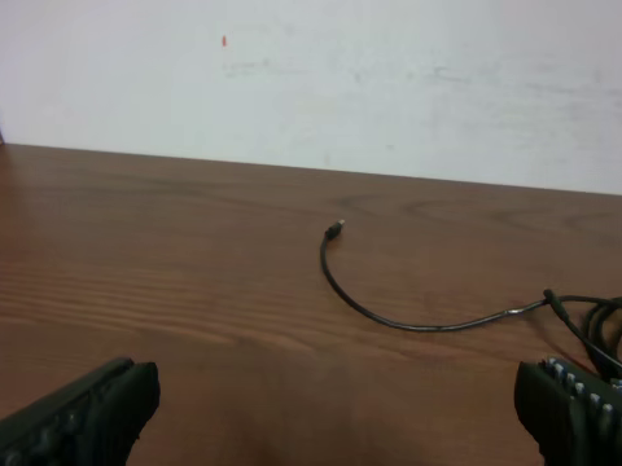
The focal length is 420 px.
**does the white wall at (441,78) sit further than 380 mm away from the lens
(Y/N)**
Y

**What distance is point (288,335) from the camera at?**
337 mm

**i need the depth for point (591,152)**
562 mm

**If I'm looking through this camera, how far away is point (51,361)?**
312 mm

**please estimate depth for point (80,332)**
337 mm

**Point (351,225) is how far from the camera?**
489 mm

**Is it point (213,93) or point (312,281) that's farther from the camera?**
point (213,93)

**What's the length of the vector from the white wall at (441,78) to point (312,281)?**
332 mm

